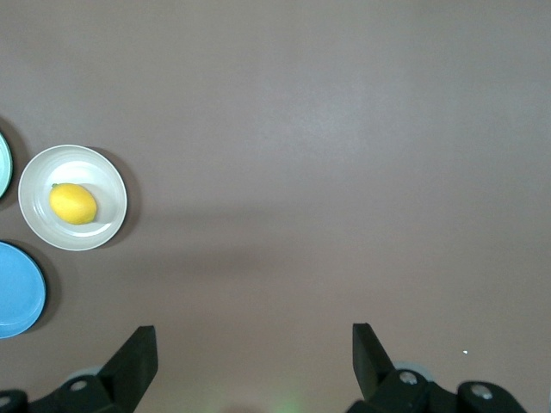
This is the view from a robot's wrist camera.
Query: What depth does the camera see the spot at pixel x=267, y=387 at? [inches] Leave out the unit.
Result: 27.7
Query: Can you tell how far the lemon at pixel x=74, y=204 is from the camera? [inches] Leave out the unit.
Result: 22.8
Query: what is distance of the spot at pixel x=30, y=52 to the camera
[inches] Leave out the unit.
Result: 23.8
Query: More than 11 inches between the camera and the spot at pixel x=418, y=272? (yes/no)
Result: Yes.
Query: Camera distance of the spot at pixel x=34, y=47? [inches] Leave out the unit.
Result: 23.8
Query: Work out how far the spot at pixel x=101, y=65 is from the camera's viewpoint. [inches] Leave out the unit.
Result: 24.0
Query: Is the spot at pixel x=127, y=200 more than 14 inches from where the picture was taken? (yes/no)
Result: Yes.
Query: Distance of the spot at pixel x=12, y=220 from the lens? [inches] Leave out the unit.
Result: 25.4
